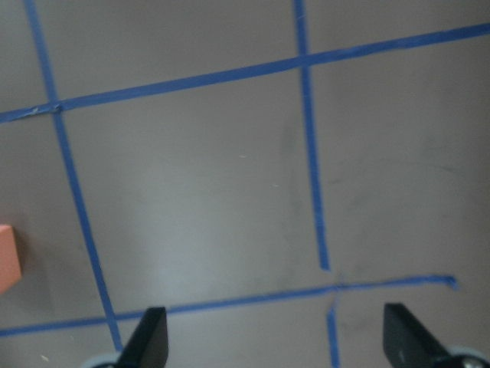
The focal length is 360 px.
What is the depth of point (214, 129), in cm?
34.7
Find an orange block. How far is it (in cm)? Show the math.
Pixel: (11, 275)
Edge pixels: (10, 226), (10, 287)
Size in the image = 287 - 226 = 61 px
True size ≈ 6.4 cm
Depth = focal length · true size / size in the image = 360 · 6.4 / 61 = 37.8 cm
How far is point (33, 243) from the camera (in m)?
0.384
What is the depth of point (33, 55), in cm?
33.7
